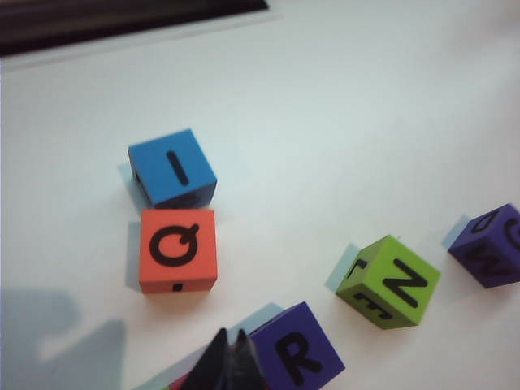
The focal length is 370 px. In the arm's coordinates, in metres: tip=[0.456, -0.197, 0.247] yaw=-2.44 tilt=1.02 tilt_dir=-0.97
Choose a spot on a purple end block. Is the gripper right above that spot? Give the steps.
Purple end block: pixel (298, 357)
Spot straight below the gripper: (202, 379)
Gap right in the picture ≈ 0.059 m
Gap up in the picture ≈ 0.013 m
Picture right, in the arm's axes = (cos(yaw), sin(yaw)) = (cos(-2.44), sin(-2.44)) = (-0.764, -0.645)
Picture up, in the arm's axes = (-sin(yaw), cos(yaw)) = (0.645, -0.764)
Move = gap right * picture right + gap up * picture up = 0.059 * (-0.764, -0.645) + 0.013 * (0.645, -0.764) = (-0.037, -0.048) m
Goal = tip + move = (0.456, -0.197) + (-0.037, -0.048) = (0.419, -0.245) m
Length of the move = sqrt((-0.037)^2 + (-0.048)^2) = 0.061 m
Lined up (within 0.02 m)? 0.061 >= 0.02, so no
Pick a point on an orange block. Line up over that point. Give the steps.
Orange block: pixel (177, 257)
Spot straight below the gripper: (202, 379)
Gap right in the picture ≈ -0.027 m
Gap up in the picture ≈ 0.070 m
Picture right, in the arm's axes = (cos(yaw), sin(yaw)) = (cos(-2.44), sin(-2.44)) = (-0.764, -0.645)
Picture up, in the arm's axes = (-sin(yaw), cos(yaw)) = (0.645, -0.764)
Move = gap right * picture right + gap up * picture up = -0.027 * (-0.764, -0.645) + 0.070 * (0.645, -0.764) = (0.066, -0.036) m
Goal = tip + move = (0.456, -0.197) + (0.066, -0.036) = (0.522, -0.233) m
Length of the move = sqrt(0.066^2 + (-0.036)^2) = 0.075 m
Lined up before the move (within 0.02 m)? 0.075 >= 0.02, so no
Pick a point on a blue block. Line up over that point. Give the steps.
Blue block: pixel (172, 171)
Spot straight below the gripper: (202, 379)
Gap right in the picture ≈ -0.039 m
Gap up in the picture ≈ 0.135 m
Picture right, in the arm's axes = (cos(yaw), sin(yaw)) = (cos(-2.44), sin(-2.44)) = (-0.764, -0.645)
Picture up, in the arm's axes = (-sin(yaw), cos(yaw)) = (0.645, -0.764)
Move = gap right * picture right + gap up * picture up = -0.039 * (-0.764, -0.645) + 0.135 * (0.645, -0.764) = (0.117, -0.078) m
Goal = tip + move = (0.456, -0.197) + (0.117, -0.078) = (0.573, -0.275) m
Length of the move = sqrt(0.117^2 + (-0.078)^2) = 0.141 m
Lined up before the move (within 0.02 m)? 0.141 >= 0.02, so no
